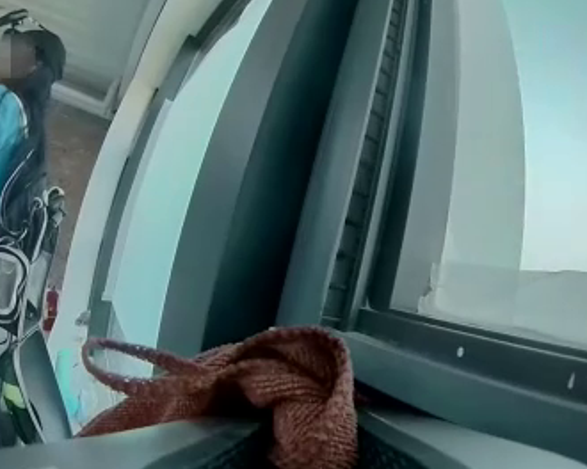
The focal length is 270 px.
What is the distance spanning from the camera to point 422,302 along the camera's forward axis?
140 mm

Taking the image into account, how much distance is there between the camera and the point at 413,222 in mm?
131

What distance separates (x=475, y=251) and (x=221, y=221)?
0.147m

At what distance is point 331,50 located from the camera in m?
0.152

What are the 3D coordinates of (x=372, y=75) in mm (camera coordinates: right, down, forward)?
(40, -84, 128)

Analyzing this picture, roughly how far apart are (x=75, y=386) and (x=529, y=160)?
5.112ft

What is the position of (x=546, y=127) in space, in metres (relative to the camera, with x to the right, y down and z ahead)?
(0.156, -0.074, 0.124)

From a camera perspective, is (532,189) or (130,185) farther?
(130,185)

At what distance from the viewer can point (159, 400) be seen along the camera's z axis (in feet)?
0.285

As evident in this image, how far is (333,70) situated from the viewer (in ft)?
0.494

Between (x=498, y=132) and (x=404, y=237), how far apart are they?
0.112 m

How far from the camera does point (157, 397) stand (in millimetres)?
87

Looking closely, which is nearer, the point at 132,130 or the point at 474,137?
the point at 474,137

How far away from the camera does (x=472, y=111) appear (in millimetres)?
166

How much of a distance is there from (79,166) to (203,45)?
194.9 centimetres

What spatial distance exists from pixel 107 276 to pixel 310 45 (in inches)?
67.02

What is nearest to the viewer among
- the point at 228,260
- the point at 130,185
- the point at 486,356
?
the point at 486,356

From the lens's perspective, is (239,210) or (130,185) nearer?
(239,210)

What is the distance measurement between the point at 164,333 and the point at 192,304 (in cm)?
5.0

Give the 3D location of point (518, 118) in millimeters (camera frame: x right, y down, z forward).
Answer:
(147, -83, 140)

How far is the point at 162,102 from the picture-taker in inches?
63.49

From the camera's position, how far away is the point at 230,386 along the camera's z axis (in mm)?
82

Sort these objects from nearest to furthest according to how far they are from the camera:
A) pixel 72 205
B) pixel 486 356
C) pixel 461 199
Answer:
pixel 486 356
pixel 461 199
pixel 72 205
